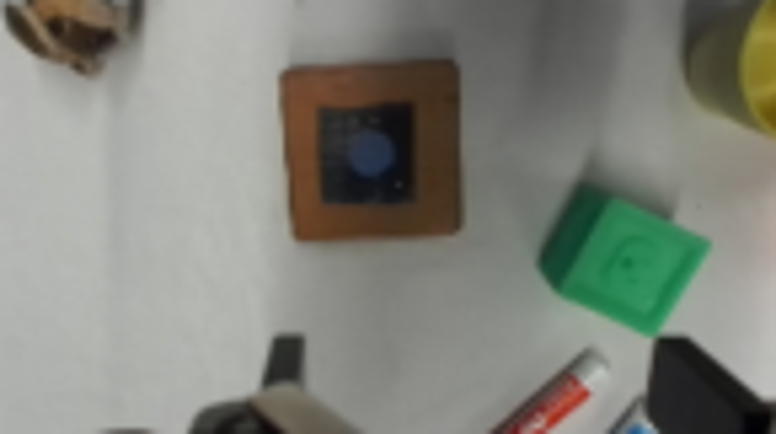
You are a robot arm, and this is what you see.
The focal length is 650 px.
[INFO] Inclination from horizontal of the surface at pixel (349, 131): 1 deg
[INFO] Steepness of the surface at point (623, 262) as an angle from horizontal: 2 deg
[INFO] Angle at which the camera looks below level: 81 deg
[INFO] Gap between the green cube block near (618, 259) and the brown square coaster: 1.9 inches
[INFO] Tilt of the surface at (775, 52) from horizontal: 6 deg
